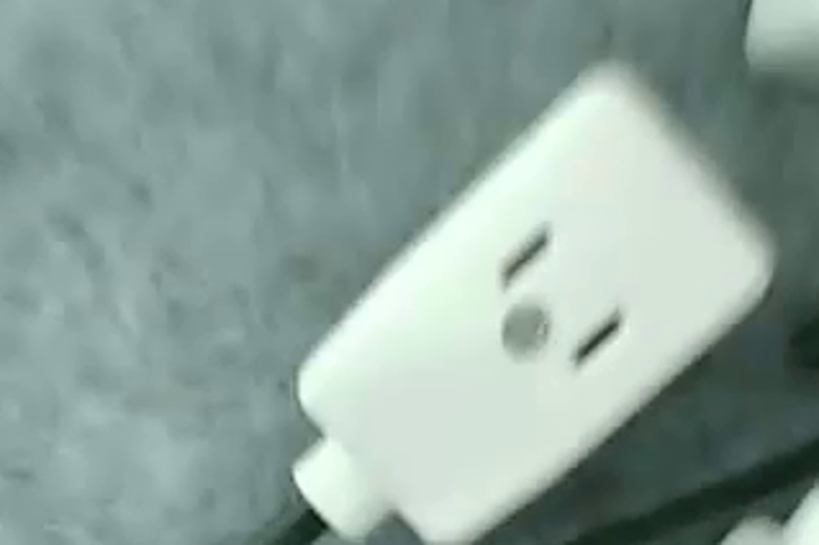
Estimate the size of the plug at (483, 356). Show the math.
True span: about 5.8 cm
Opposite edges: (314, 508), (705, 159)
Span in the image = sqrt((705 - 314)^2 + (508 - 159)^2) = 524 px
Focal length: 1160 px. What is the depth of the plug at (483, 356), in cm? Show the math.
Distance = focal length * true span / span in the image = 1160 * 5.8 / 524 = 12.8 cm
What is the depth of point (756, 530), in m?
0.141
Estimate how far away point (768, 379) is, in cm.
15.3
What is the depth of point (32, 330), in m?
0.150
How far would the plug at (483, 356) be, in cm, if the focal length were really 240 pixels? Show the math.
Distance = focal length * true span / span in the image = 240 * 5.8 / 524 = 2.7 cm
